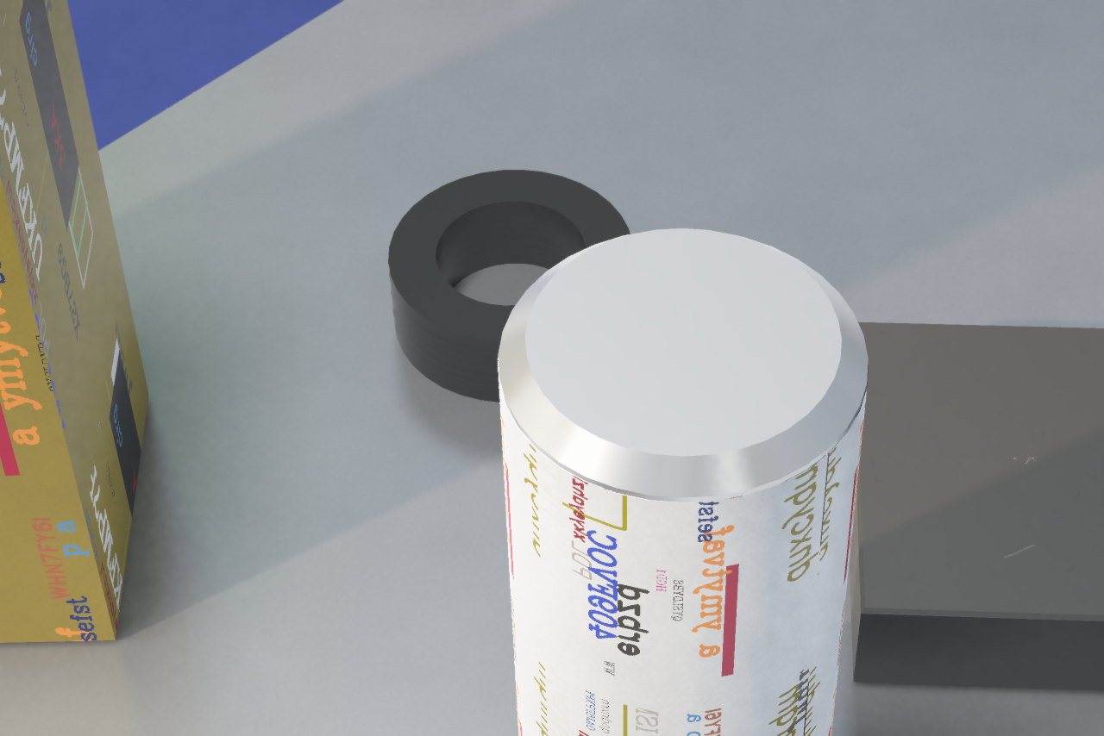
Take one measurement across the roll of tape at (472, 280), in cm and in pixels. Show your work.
Real span ≈ 5.3 cm
Endpoints: (410, 362), (555, 175)
Apparent span = √((555 - 410)² + (362 - 175)²) = 237 px
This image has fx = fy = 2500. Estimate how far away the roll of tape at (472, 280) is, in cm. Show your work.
Depth = focal length · real span / apparent span = 2500 · 5.3 / 237 = 55.9 cm
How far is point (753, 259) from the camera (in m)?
0.365
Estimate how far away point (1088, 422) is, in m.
0.491
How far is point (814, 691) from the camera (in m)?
0.390
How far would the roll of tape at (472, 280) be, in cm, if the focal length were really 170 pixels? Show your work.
Depth = focal length · real span / apparent span = 170 · 5.3 / 237 = 3.8 cm
